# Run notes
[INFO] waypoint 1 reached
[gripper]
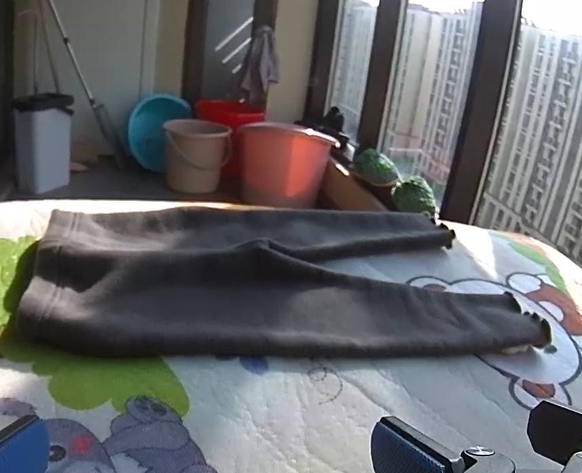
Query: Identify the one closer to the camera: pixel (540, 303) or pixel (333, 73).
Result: Pixel (540, 303).
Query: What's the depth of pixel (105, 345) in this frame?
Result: 31.9 cm.
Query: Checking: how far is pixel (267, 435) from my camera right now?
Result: 28.9 cm.
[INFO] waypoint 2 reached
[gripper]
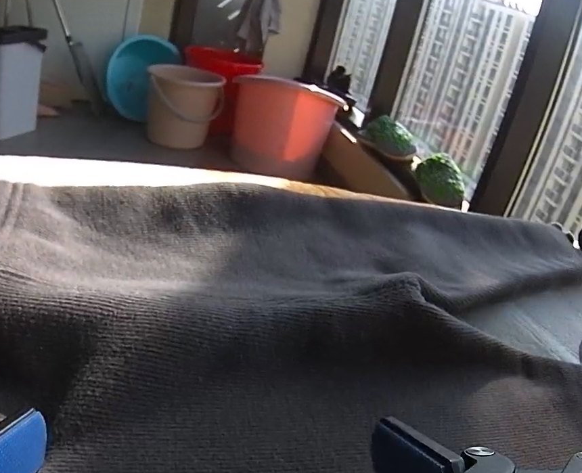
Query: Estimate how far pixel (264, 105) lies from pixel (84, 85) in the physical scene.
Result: 79.1 cm.
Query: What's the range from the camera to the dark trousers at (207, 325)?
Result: 17.5 cm.
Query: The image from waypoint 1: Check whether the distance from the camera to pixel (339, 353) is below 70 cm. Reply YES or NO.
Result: YES.
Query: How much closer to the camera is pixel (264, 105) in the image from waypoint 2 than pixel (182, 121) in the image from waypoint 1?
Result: 41.6 cm.
